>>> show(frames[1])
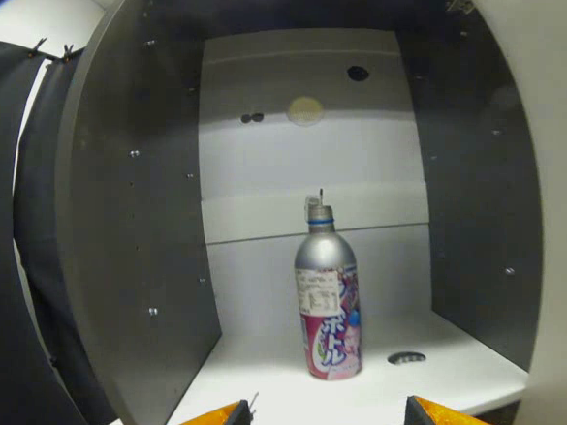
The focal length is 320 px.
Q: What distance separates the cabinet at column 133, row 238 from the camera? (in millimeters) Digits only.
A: 251
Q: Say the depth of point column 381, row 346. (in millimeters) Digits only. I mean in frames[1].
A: 330
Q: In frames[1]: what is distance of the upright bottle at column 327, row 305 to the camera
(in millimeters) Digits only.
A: 269
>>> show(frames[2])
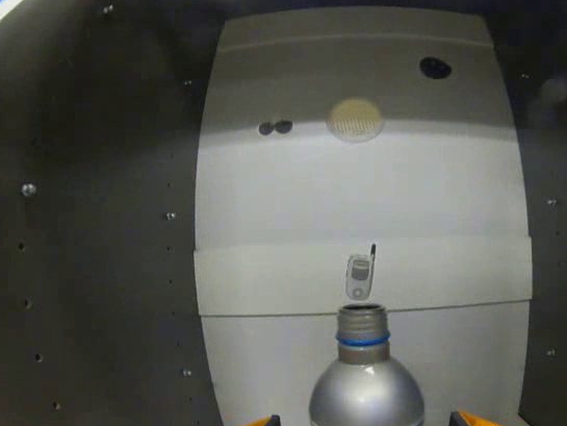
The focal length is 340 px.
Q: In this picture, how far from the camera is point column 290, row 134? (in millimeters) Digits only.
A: 343
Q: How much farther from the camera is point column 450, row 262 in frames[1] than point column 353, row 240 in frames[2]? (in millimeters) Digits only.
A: 70
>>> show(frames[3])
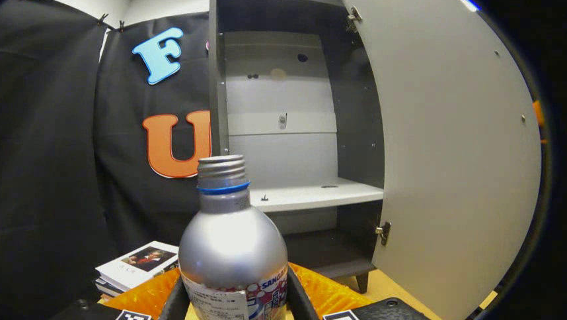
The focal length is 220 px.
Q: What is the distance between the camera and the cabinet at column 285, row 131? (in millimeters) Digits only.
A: 646
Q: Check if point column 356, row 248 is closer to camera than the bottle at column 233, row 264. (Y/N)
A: N.
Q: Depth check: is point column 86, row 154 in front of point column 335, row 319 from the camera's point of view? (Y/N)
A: N.
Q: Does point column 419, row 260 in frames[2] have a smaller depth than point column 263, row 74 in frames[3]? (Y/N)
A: Y.
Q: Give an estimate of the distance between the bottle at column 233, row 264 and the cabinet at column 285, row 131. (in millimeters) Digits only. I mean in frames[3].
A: 584
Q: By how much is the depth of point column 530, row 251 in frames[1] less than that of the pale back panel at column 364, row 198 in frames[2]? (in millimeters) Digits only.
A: 103
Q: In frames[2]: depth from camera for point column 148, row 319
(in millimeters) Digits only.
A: 240
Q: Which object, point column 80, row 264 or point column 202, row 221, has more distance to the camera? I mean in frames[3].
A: point column 80, row 264
